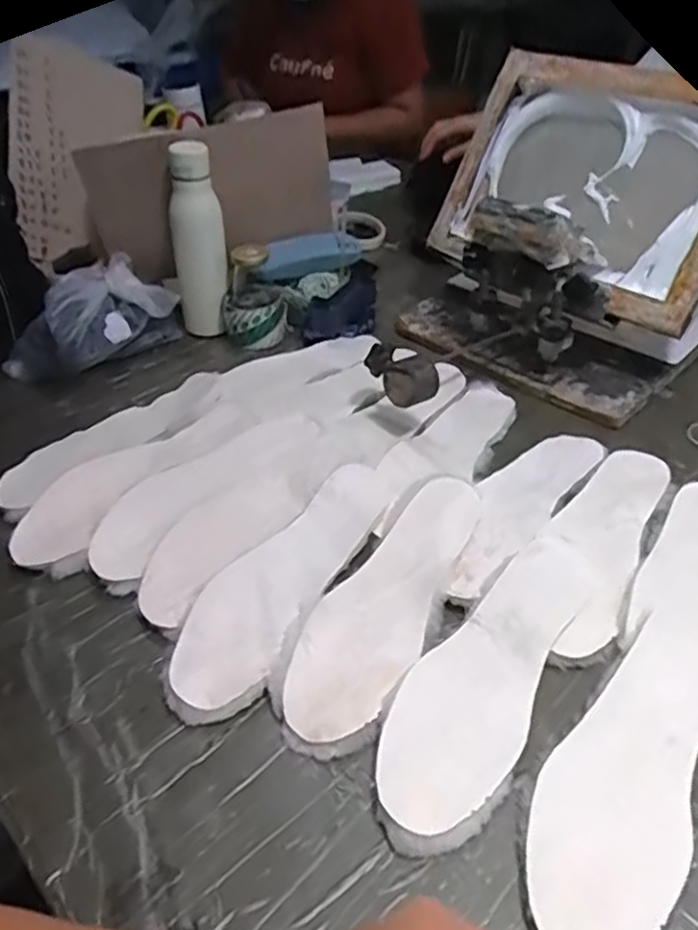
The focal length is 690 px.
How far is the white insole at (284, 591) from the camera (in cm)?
59.4
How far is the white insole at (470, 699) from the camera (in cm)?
51.0
